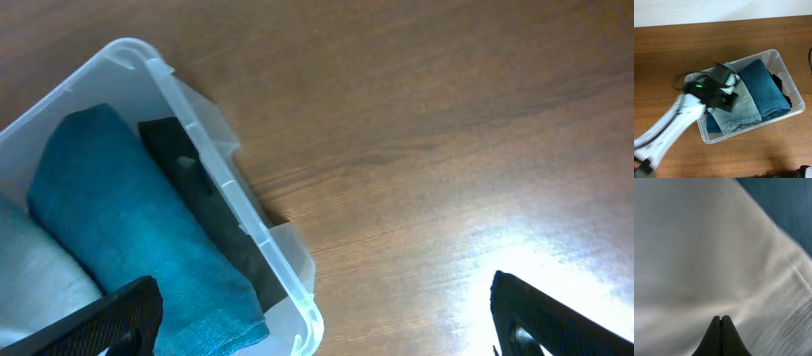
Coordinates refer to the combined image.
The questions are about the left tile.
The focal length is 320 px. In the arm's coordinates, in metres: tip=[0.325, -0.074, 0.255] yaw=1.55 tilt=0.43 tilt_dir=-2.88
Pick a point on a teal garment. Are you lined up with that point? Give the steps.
Teal garment: pixel (129, 227)
Going straight down, the gripper lands at: (345, 203)
Error right in the image: about -0.162 m
Error up in the image: about -0.007 m
Image right, in the arm's axes = (cos(yaw), sin(yaw)) = (cos(1.55), sin(1.55)) = (0.021, 1.000)
Image up, in the arm's axes = (-sin(yaw), cos(yaw)) = (-1.000, 0.021)
Move = error right * image right + error up * image up = -0.162 * (0.021, 1.000) + (-0.007) * (-1.000, 0.021) = (0.004, -0.162) m
Target = tip + move = (0.325, -0.074) + (0.004, -0.162) = (0.329, -0.236) m
Length of the move = sqrt(0.004^2 + (-0.162)^2) = 0.162 m
Lined up (within 0.02 m)? 0.162 >= 0.02, so no
